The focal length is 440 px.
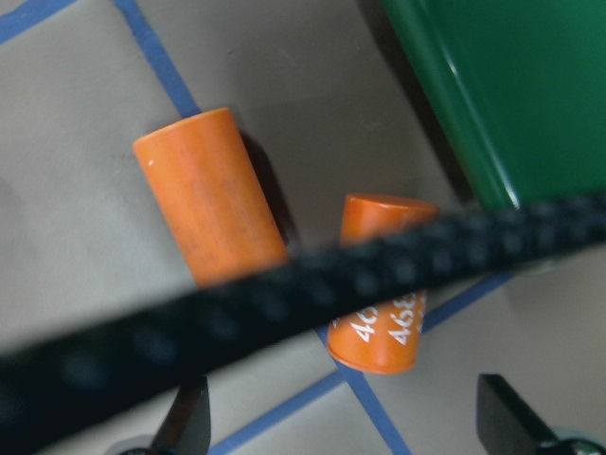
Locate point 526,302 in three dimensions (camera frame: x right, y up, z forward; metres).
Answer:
(0.135, -0.045, 0.268)

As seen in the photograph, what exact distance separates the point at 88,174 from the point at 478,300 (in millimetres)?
229

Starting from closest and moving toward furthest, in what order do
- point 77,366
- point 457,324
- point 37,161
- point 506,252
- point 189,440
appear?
point 189,440
point 77,366
point 506,252
point 37,161
point 457,324

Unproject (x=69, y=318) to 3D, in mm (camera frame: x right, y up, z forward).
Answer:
(-126, -48, 234)

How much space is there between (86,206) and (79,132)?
3.7cm

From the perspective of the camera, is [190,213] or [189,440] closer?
[189,440]

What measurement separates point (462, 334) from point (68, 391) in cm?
21.4

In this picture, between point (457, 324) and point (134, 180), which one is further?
point (457, 324)

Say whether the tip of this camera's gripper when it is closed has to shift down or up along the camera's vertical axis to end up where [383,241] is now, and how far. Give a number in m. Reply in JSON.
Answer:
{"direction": "up", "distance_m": 0.052}

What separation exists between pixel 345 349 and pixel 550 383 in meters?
0.16

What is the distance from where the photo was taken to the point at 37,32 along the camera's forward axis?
20.5cm

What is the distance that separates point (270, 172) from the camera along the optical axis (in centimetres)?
23.3

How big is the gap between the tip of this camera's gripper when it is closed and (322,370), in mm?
104

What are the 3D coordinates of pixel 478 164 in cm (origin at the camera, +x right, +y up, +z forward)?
(7.0, 2.6, 17.7)

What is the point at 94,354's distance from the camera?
0.480 feet

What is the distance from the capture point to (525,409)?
0.12 metres

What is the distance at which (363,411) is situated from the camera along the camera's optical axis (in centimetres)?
27.0

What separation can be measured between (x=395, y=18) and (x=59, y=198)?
180 millimetres

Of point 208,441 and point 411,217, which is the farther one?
point 411,217

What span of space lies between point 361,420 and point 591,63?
222 mm

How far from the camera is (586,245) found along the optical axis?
0.607ft

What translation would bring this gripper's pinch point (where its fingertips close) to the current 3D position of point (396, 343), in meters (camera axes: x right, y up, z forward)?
(0.032, 0.002, 0.053)

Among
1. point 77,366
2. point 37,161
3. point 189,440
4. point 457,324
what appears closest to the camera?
point 189,440

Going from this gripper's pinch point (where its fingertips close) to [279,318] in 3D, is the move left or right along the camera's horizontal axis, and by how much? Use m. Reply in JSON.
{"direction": "left", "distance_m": 0.023}

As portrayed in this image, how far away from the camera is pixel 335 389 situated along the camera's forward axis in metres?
0.26

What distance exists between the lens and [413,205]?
0.21m

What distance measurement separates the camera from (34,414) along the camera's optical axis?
0.440 ft
